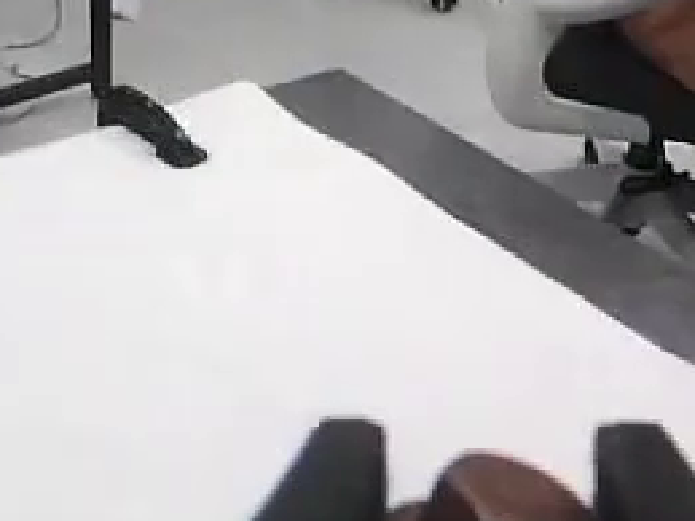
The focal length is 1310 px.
What depth does the camera see the surface at (92, 482) at? Roughly is fine.
It's about 51 centimetres away.
Is the surface at (25, 452) nearer the camera than the surface at (532, 492), or is it the reverse?
The surface at (532, 492) is in front.
Depth reading at the surface at (14, 417)? Roughly is fine.
Maybe 54 centimetres.
What is the distance between the camera and the surface at (156, 455)? Roughly is fine.
53 centimetres, roughly.
For this image, determine the depth of the surface at (156, 369). Roughly is fine.
It's 57 centimetres away.
The surface at (114, 385) closer than 30 centimetres to the lens? Return a boolean.
false
